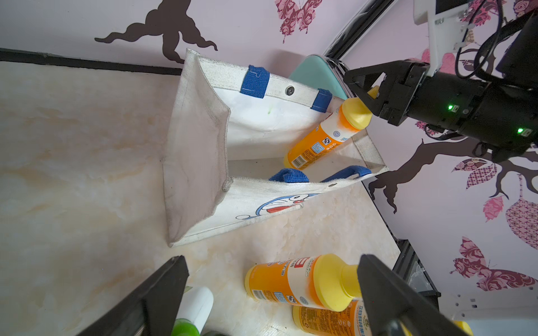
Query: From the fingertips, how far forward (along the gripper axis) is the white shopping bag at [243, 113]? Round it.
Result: Approximately 22 cm.
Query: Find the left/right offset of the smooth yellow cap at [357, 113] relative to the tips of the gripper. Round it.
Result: About 13 cm right, I think.
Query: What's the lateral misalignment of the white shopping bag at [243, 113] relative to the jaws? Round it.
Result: I'd say 4 cm left.
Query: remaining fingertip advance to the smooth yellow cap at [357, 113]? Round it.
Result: 23 cm more.
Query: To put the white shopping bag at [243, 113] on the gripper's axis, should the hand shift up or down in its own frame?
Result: You'd move up.
